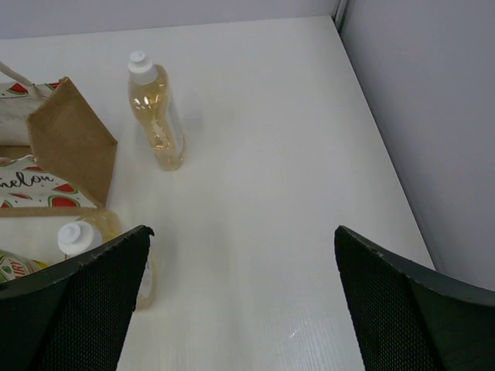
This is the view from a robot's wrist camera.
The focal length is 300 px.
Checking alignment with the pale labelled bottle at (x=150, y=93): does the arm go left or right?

left

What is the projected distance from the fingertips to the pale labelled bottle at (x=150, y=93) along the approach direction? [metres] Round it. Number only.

0.25

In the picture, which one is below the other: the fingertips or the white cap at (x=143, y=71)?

The fingertips

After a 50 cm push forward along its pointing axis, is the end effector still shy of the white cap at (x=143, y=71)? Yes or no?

No

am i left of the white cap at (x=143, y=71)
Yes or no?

No

